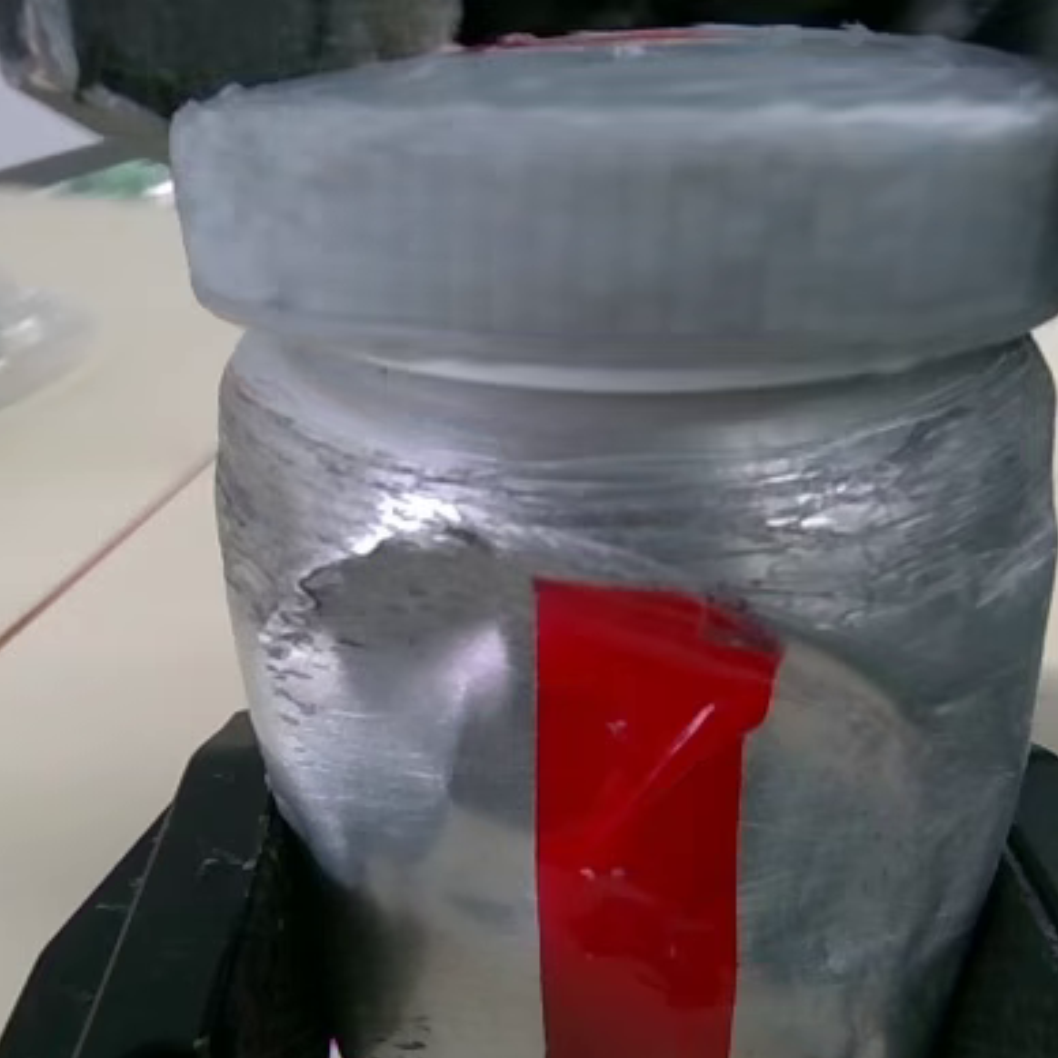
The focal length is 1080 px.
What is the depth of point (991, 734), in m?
0.060
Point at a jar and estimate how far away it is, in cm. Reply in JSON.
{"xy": [633, 775], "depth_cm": 5.6}
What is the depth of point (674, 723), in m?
0.055
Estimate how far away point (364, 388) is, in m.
0.056
